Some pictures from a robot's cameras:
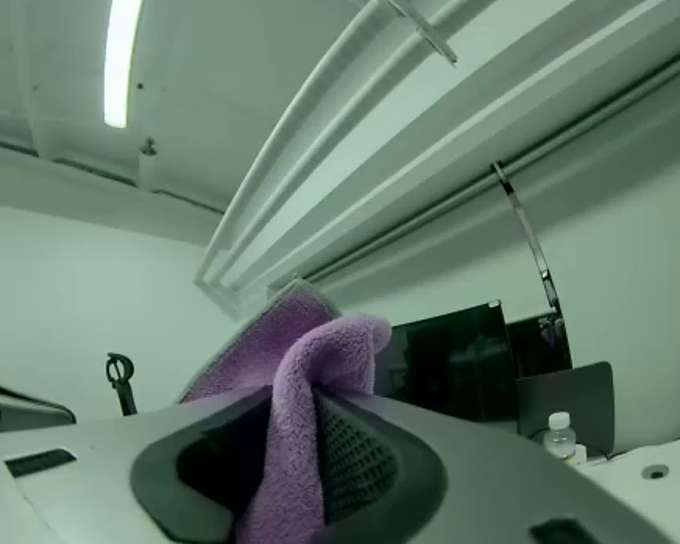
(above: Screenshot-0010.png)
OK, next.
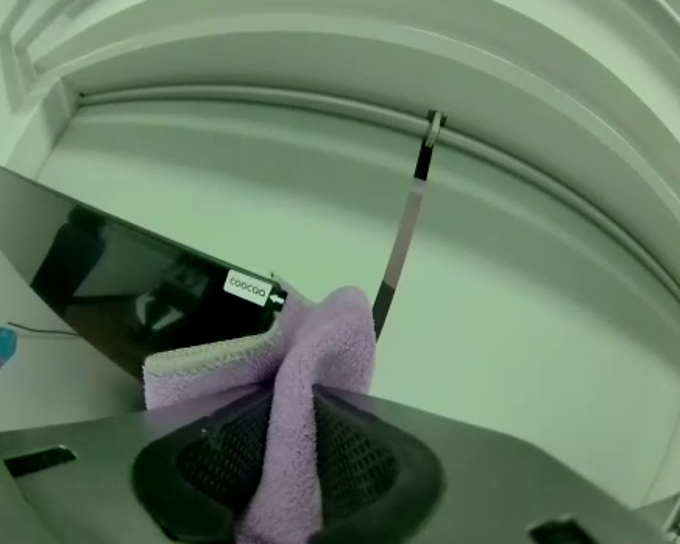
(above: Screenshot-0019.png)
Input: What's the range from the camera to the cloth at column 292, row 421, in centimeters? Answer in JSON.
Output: {"answer_cm": 9.3}
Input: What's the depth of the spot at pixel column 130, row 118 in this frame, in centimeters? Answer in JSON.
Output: {"answer_cm": 64.3}
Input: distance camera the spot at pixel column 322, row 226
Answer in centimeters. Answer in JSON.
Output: {"answer_cm": 57.2}
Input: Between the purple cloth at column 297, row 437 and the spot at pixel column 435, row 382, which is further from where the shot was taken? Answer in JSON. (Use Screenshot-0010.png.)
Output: {"answer": "spot at pixel column 435, row 382"}
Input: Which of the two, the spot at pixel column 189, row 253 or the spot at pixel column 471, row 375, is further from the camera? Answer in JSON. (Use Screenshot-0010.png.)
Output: {"answer": "spot at pixel column 189, row 253"}
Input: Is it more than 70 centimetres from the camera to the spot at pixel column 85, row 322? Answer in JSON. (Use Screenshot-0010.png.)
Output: {"answer": true}
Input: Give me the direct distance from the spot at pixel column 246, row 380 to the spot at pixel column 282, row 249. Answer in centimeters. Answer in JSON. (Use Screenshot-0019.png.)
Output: {"answer_cm": 48.0}
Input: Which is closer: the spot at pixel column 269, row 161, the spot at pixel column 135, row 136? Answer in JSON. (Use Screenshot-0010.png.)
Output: {"answer": "spot at pixel column 269, row 161"}
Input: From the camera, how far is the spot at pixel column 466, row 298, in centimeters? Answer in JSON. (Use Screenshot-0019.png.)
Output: {"answer_cm": 55.4}
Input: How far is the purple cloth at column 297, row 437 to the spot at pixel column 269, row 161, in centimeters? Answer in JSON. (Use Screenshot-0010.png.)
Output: {"answer_cm": 119.6}
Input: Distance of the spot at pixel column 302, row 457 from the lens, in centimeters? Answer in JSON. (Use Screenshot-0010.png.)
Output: {"answer_cm": 8.8}
